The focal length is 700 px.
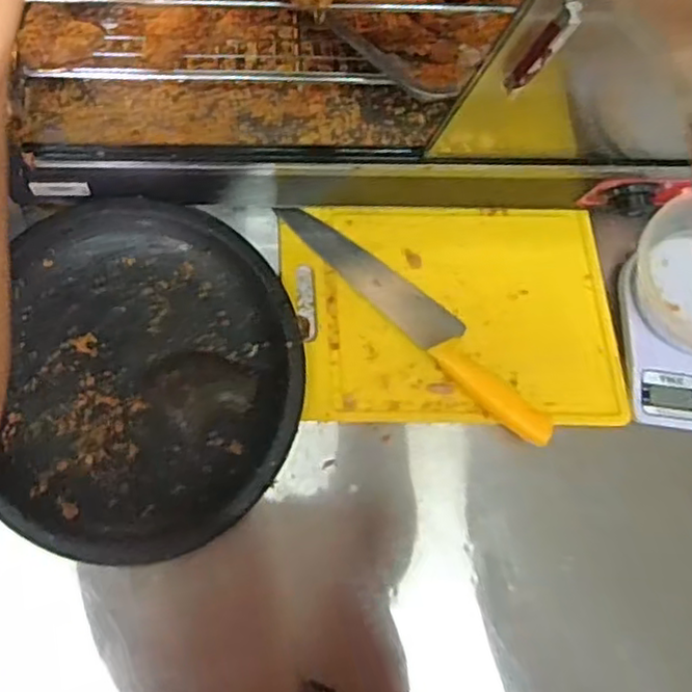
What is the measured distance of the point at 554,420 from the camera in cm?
78.4

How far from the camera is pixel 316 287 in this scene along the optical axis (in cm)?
78.0

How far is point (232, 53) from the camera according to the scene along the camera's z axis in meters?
0.67

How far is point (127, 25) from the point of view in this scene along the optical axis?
2.184 ft

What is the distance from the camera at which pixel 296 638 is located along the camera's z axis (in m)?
0.86

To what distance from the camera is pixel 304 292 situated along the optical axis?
0.78 m

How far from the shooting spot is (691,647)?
30.46 inches

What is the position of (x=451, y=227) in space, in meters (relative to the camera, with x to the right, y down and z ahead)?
(0.109, -0.135, 0.793)

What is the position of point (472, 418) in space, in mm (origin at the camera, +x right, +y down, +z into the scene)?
(117, 63, 778)

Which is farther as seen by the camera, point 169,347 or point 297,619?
point 297,619

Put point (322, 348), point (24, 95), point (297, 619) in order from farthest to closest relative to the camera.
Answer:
point (297, 619) → point (322, 348) → point (24, 95)

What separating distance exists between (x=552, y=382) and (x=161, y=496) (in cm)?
40.6

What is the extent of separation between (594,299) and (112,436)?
1.730 ft

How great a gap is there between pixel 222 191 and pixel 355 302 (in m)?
0.19

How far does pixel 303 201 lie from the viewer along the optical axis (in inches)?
30.80

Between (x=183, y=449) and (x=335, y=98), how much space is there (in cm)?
37.8

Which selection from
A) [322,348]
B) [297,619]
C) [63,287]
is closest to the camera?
[63,287]

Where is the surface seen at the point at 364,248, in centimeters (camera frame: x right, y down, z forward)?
(1.6, -11.1, 79.4)

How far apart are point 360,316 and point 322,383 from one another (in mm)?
81

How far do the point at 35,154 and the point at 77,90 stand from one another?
0.291 ft

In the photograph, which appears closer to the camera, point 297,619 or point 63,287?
point 63,287

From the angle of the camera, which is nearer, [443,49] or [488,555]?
[443,49]

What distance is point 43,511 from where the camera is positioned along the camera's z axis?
640mm
